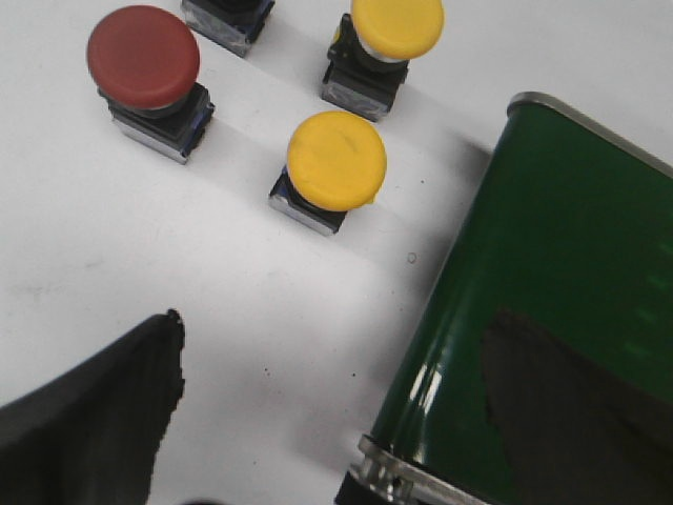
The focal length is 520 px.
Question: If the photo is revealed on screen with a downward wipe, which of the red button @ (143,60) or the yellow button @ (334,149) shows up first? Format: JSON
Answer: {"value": "the red button"}

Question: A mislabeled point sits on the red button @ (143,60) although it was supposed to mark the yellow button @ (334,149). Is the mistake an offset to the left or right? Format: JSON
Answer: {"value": "left"}

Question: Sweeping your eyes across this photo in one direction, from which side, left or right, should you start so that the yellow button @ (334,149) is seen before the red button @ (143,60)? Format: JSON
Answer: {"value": "right"}

